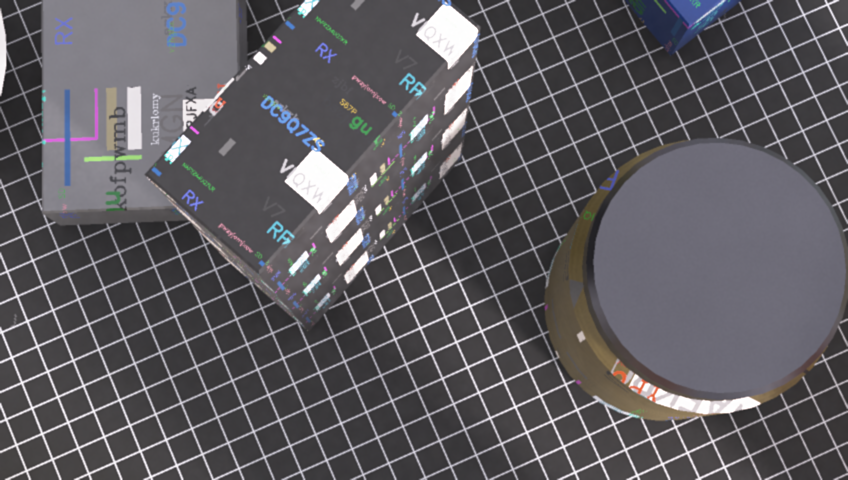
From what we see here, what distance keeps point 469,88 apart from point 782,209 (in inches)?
4.03

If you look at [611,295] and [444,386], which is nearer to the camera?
[611,295]

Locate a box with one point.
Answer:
[326, 143]

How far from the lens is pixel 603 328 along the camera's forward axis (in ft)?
1.44

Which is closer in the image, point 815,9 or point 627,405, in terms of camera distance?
point 627,405

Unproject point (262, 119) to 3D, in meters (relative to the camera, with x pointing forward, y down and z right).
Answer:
(0.385, -0.032, -0.043)

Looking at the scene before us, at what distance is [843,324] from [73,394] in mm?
292

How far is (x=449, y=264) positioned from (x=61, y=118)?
6.06 inches

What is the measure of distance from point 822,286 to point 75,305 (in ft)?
0.91

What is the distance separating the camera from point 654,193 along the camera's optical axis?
0.44 meters

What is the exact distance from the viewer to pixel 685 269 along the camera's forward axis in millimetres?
439

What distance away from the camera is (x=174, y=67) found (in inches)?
21.13

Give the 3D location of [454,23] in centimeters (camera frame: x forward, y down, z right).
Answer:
(38.9, -5.8, 0.8)

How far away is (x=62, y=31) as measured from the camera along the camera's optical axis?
539 mm

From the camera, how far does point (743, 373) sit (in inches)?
17.11

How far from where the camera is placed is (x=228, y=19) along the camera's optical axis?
0.54 metres

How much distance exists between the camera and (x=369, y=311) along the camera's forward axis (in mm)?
553

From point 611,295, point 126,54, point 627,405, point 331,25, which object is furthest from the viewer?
point 126,54
